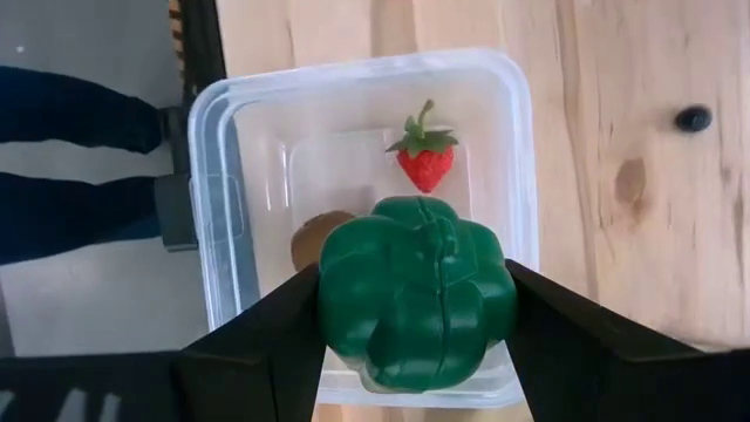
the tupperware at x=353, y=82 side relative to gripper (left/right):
left
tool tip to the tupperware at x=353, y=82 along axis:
0.098 m
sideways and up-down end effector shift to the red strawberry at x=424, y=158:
right 0.013 m / up 0.008 m
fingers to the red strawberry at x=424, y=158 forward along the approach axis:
0.115 m
